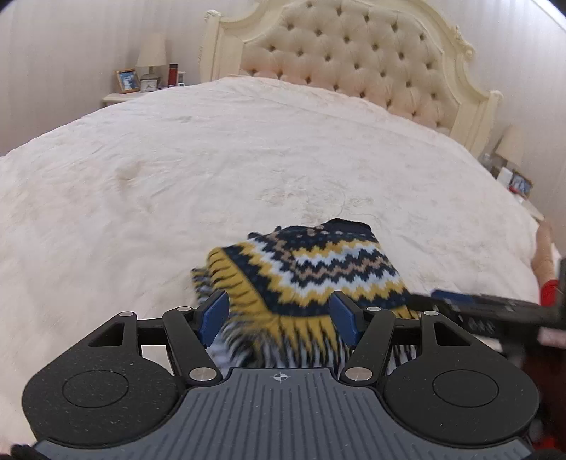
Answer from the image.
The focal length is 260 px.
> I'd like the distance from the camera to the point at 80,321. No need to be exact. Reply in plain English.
The camera sees the point at 80,321 at a depth of 16 centimetres.
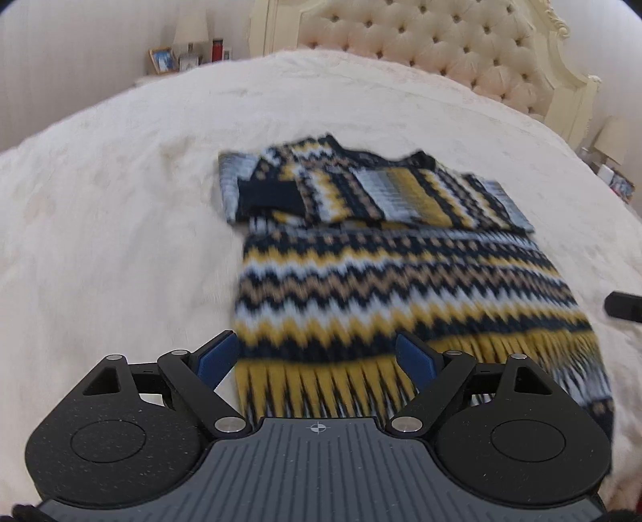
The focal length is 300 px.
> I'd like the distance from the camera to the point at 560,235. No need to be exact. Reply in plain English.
The camera sees the point at 560,235 at a depth of 37 centimetres.
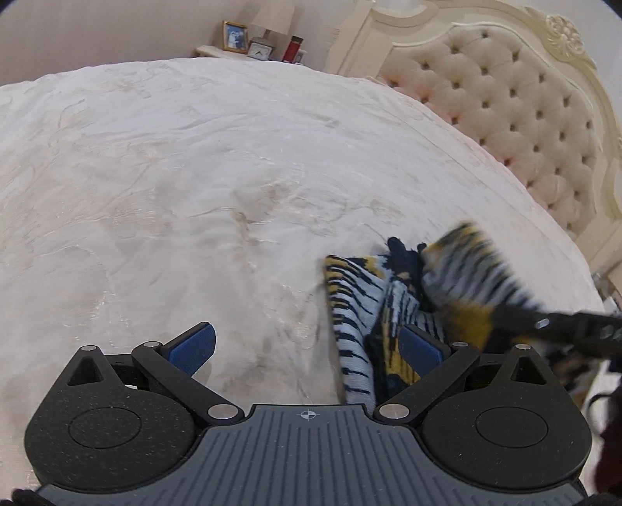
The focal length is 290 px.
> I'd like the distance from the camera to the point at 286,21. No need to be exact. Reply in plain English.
The camera sees the point at 286,21 at a depth of 102 centimetres.
